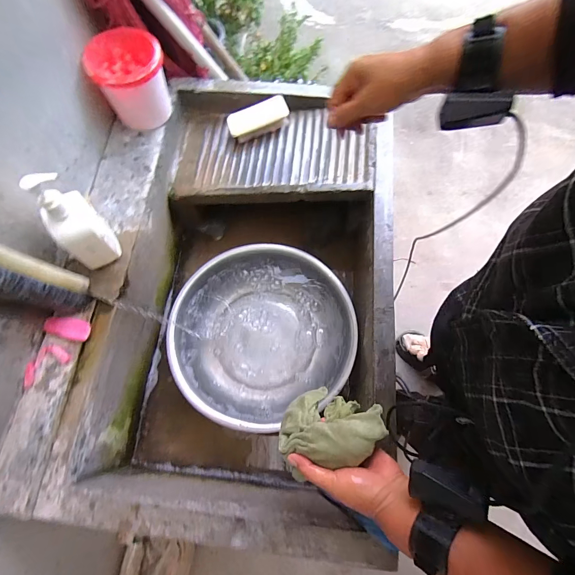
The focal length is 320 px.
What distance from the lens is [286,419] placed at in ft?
1.532

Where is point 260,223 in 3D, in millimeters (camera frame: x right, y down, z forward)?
(-75, -172, 877)

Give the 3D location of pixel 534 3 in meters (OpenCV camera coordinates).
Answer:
(0.238, -0.274, 0.318)

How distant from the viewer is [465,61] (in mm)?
342

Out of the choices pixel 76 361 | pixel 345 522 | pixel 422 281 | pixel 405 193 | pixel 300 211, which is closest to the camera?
pixel 345 522

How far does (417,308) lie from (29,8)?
4.264 feet

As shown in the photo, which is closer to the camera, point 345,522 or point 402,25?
point 345,522

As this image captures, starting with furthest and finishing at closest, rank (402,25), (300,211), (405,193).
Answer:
(402,25), (405,193), (300,211)

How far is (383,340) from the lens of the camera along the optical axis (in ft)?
1.778

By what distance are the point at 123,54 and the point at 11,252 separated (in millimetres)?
532

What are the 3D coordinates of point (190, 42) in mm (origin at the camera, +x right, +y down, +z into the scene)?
(-207, -518, 684)

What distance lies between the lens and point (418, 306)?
1.278 m

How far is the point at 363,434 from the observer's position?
385 millimetres

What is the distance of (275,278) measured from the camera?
2.371 feet

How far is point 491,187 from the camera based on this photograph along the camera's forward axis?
148.1 centimetres

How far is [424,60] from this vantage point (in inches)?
14.23

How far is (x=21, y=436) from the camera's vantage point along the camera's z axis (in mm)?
471

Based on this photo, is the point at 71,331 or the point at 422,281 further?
the point at 422,281

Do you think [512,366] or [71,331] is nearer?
[512,366]

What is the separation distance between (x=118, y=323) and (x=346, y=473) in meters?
0.445

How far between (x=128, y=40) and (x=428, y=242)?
1224 mm

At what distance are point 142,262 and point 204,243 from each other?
223 mm

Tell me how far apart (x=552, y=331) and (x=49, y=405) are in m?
0.631
